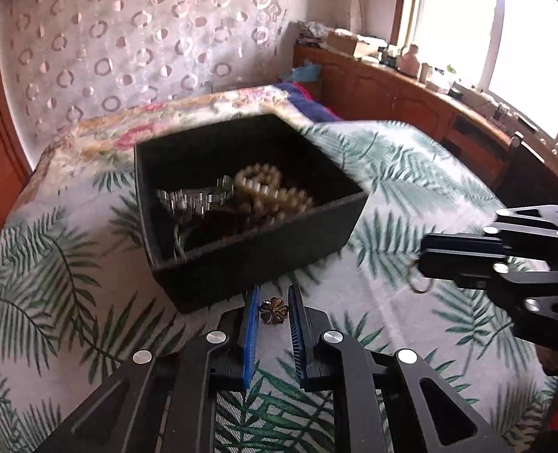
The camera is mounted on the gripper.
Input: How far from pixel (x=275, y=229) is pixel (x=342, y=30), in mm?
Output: About 1983 millimeters.
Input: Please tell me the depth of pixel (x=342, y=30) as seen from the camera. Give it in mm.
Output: About 1333 millimeters.
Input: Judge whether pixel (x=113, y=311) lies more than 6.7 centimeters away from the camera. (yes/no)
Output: Yes.
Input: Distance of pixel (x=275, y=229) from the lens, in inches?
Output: About 4.5 inches.
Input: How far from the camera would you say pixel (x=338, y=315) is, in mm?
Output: About 144 millimeters.
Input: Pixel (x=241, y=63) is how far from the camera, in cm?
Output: About 165.6 centimeters.
